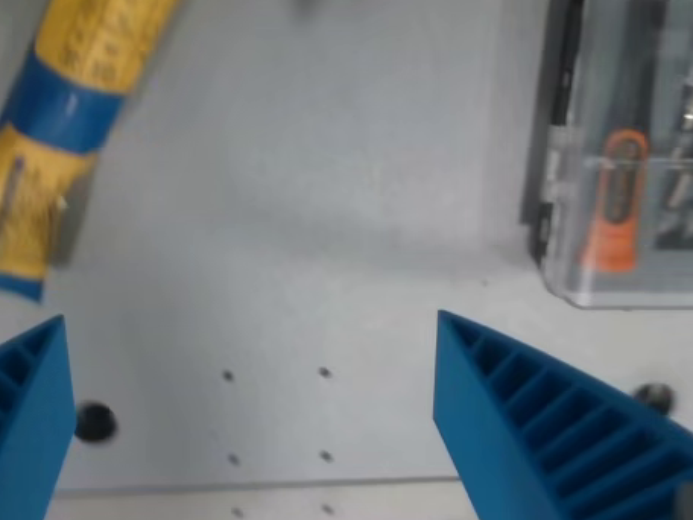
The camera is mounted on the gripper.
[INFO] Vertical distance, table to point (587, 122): 1.7 cm
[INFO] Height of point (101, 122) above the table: 2.9 cm
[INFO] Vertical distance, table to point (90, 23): 3.6 cm
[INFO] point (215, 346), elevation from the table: 0.0 cm
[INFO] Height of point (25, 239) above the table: 3.0 cm
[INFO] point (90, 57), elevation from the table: 3.6 cm
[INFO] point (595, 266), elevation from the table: 2.0 cm
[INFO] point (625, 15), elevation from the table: 1.7 cm
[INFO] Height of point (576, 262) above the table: 1.9 cm
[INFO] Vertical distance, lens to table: 30.8 cm
